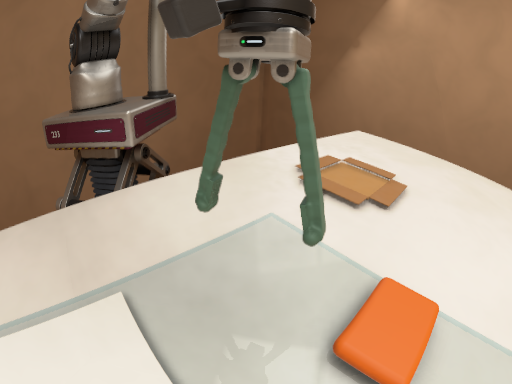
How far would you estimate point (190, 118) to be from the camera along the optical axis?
2.17m

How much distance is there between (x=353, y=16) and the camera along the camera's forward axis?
157.7 cm

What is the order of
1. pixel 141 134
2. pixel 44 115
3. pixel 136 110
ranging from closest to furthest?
pixel 136 110
pixel 141 134
pixel 44 115

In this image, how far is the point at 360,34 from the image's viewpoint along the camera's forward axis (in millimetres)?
1605

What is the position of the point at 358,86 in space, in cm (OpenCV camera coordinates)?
(85.9, -88.4, 180.1)

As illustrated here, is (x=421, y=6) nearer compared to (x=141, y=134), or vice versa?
(x=141, y=134)

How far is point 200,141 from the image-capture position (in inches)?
92.55

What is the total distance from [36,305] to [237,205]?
1.230 feet

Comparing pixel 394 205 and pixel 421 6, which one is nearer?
pixel 394 205

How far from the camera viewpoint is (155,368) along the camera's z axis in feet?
0.55

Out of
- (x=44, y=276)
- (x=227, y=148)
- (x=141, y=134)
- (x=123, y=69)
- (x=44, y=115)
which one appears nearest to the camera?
(x=44, y=276)

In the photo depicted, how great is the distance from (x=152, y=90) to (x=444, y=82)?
1828 mm

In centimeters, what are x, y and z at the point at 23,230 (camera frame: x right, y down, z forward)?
(-45.1, 7.5, 31.9)

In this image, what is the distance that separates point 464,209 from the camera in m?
0.47

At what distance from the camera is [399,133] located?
166.5 centimetres

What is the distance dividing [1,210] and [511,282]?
266.3 centimetres

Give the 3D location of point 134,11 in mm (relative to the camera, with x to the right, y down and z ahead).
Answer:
(-957, -1422, 1395)

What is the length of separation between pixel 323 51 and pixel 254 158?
1819 mm

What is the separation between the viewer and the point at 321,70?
200.8 cm

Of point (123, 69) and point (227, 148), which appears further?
point (227, 148)

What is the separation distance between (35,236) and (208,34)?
2218 millimetres

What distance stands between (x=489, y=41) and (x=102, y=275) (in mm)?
2185

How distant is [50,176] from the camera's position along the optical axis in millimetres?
1457
